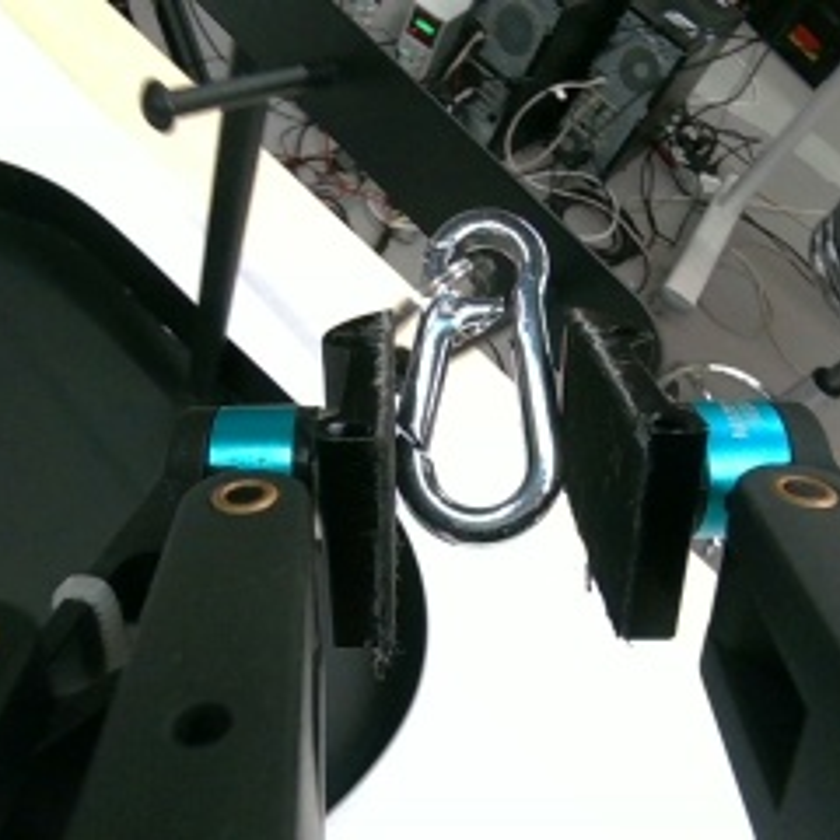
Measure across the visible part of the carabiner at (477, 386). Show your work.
Real size ≈ 4.7 cm
Opposite edges: (477, 211), (477, 540)
Apparent size = 540 - 211 = 329 px
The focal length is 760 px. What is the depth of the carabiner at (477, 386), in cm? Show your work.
Distance from the camera = focal length * real size / apparent size = 760 * 4.7 / 329 = 10.9 cm
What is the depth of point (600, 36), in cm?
143.5
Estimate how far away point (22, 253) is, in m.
0.315
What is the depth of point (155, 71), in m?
0.409
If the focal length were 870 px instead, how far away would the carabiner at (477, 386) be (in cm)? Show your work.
Distance from the camera = focal length * real size / apparent size = 870 * 4.7 / 329 = 12.4 cm
